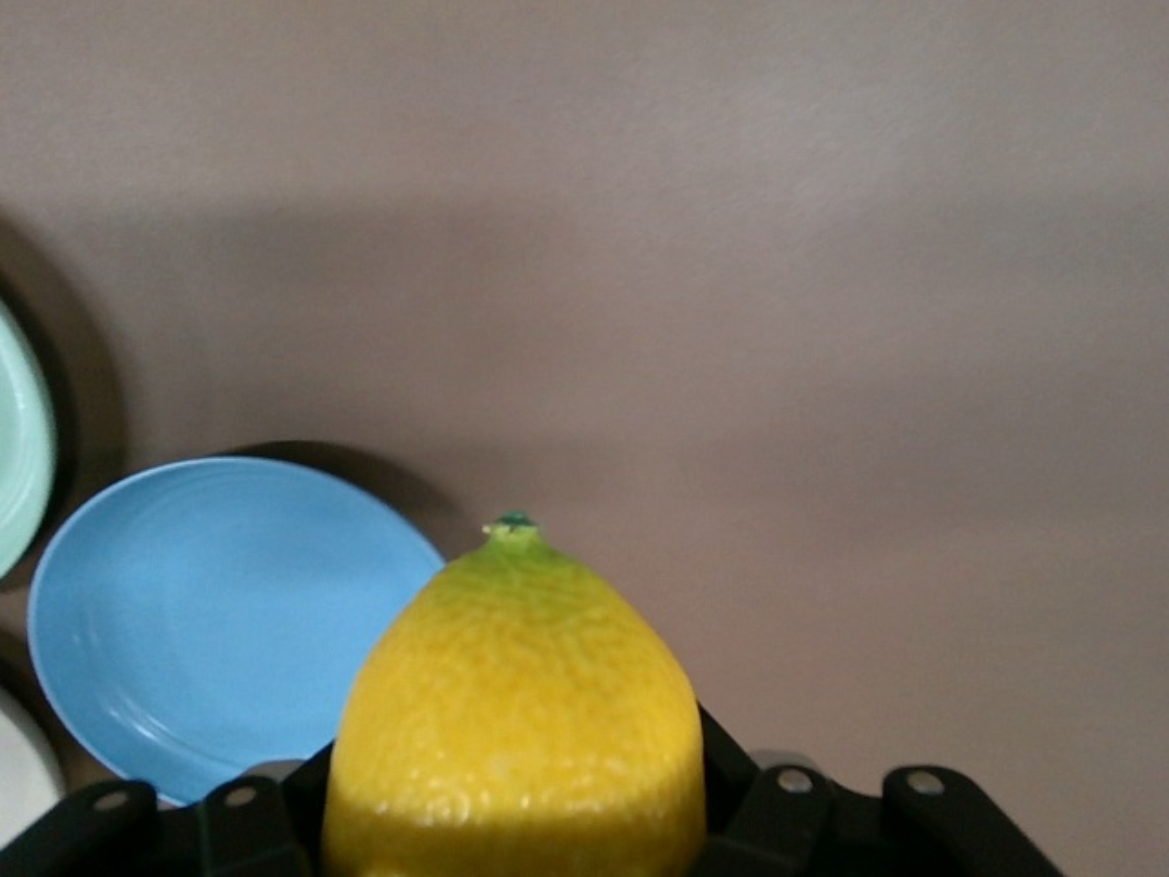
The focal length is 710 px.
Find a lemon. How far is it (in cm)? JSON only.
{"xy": [521, 731], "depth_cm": 9.2}
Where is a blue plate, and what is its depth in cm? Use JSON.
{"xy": [212, 598], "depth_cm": 33.1}
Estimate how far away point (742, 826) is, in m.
0.094
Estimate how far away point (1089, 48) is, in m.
0.279
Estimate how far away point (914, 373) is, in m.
0.320
